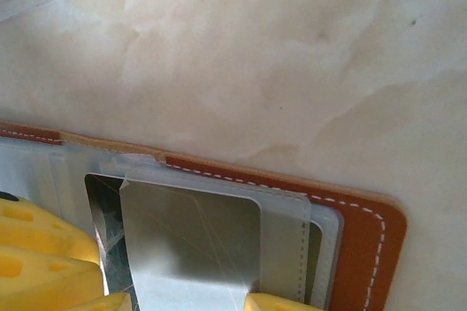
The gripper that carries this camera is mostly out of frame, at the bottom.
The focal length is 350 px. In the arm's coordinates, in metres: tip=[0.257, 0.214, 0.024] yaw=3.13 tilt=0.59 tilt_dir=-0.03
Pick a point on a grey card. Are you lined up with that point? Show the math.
Grey card: at (193, 245)
Where the gripper would land: (206, 290)
Gap right in the picture ≈ -0.004 m
Gap up in the picture ≈ 0.014 m
Picture right, in the arm's axes = (cos(yaw), sin(yaw)) = (cos(3.13), sin(3.13)) = (-1.000, 0.012)
Picture up, in the arm's axes = (-sin(yaw), cos(yaw)) = (-0.012, -1.000)
Move = gap right × picture right + gap up × picture up = -0.004 × (-1.000, 0.012) + 0.014 × (-0.012, -1.000) = (0.004, -0.014) m
Goal = tip + move = (0.257, 0.214) + (0.004, -0.014) = (0.261, 0.200) m
Length of the move = √(0.004² + (-0.014)²) = 0.015 m
Lined up (within 0.02 m)? 0.015 < 0.02, so yes
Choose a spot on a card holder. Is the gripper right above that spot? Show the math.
Card holder: at (365, 254)
Where the gripper would land: (206, 290)
Gap right in the picture ≈ 0.037 m
Gap up in the picture ≈ 0.024 m
Picture right, in the arm's axes = (cos(yaw), sin(yaw)) = (cos(3.13), sin(3.13)) = (-1.000, 0.012)
Picture up, in the arm's axes = (-sin(yaw), cos(yaw)) = (-0.012, -1.000)
Move = gap right × picture right + gap up × picture up = 0.037 × (-1.000, 0.012) + 0.024 × (-0.012, -1.000) = (-0.037, -0.024) m
Goal = tip + move = (0.257, 0.214) + (-0.037, -0.024) = (0.220, 0.190) m
Length of the move = √((-0.037)² + (-0.024)²) = 0.044 m
Lined up (within 0.02 m)? 0.044 ≥ 0.02, so no
